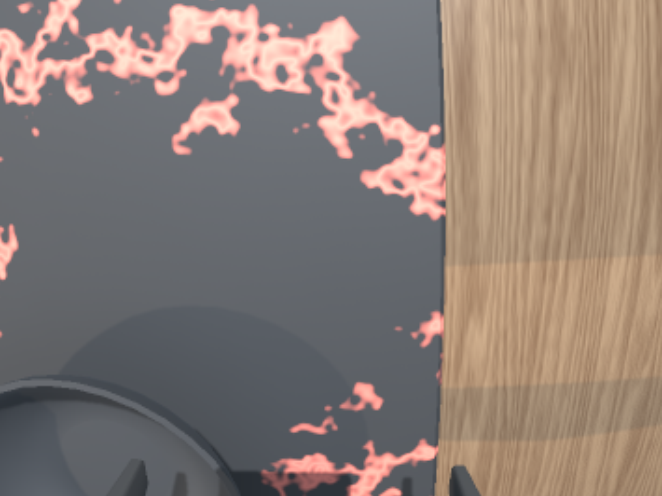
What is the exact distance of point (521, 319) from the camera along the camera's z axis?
1.144 metres

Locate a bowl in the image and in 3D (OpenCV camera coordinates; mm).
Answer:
(68, 467), at (-129, 108, 263)

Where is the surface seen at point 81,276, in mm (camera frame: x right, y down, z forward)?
(-104, 12, 236)

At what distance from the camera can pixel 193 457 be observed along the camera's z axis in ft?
0.834

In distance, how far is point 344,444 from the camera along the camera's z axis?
261 millimetres

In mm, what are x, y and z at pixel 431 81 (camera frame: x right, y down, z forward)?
(37, -61, 212)

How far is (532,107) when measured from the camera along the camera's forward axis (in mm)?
1016

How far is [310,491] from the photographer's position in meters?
0.270

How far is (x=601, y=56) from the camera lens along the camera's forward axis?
3.231 feet

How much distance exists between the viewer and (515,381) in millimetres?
1188

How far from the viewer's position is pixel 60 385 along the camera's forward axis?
206 mm
